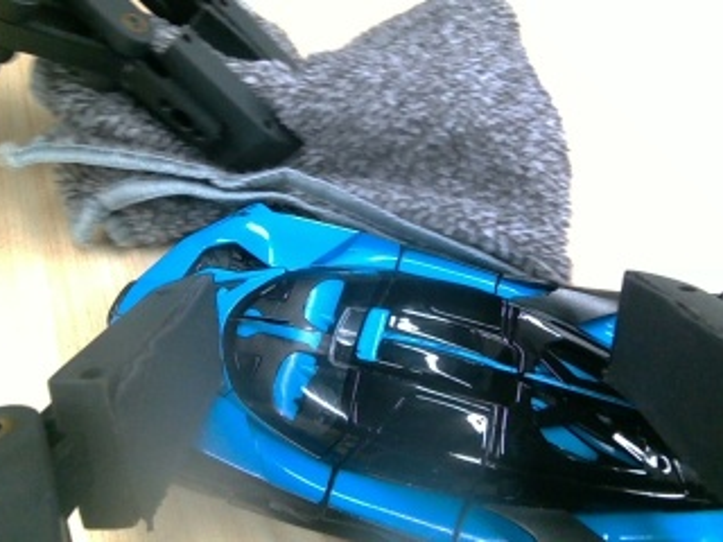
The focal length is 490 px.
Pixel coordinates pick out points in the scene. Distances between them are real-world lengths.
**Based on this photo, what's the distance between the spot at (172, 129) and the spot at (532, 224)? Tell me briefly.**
Somewhere around 0.093 meters.

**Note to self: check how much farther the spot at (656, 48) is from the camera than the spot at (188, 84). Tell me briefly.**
Estimated 0.100 meters.

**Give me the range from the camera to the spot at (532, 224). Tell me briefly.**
0.118 meters from the camera.

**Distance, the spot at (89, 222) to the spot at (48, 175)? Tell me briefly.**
My estimate is 0.038 meters.

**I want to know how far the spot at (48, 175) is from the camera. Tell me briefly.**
Looks like 0.161 meters.

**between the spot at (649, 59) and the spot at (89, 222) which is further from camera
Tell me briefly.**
The spot at (649, 59), by depth.

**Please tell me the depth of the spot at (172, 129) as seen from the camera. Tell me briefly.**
It's 0.125 meters away.

